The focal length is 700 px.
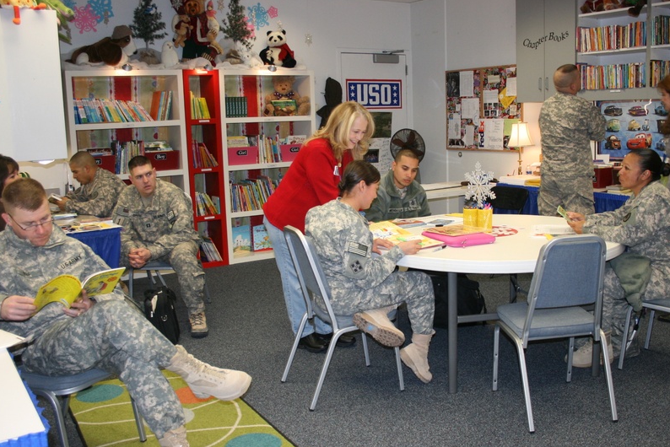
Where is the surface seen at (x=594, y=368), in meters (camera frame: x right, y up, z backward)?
(1.33, -0.75, -3.52)

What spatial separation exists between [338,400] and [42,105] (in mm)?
2539

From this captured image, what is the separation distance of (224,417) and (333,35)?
5157 mm

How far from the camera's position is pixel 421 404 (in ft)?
10.8

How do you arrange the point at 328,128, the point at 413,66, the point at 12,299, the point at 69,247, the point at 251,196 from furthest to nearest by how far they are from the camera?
1. the point at 413,66
2. the point at 251,196
3. the point at 328,128
4. the point at 69,247
5. the point at 12,299

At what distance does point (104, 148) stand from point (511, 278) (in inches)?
150

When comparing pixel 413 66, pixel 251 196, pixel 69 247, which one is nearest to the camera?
pixel 69 247

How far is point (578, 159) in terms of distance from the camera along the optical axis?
206 inches

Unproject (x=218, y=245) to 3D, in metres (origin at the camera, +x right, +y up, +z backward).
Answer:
(-1.12, -0.22, -6.77)

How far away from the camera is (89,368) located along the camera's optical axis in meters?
2.57

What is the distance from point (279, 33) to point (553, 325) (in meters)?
4.83

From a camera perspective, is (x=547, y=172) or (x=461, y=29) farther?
(x=461, y=29)

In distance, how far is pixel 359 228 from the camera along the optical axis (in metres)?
3.14

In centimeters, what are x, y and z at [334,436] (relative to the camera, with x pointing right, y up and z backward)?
(0, -93, -301)

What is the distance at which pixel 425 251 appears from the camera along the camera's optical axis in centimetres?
323

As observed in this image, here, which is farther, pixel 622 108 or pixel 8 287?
pixel 622 108

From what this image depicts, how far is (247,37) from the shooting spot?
6.92 metres

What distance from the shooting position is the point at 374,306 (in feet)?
10.6

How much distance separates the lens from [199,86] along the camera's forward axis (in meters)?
6.77

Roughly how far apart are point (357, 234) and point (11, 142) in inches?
91.2

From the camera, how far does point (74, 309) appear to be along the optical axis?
2.66 m

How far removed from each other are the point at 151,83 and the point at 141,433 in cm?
425

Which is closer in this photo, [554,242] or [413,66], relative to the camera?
[554,242]
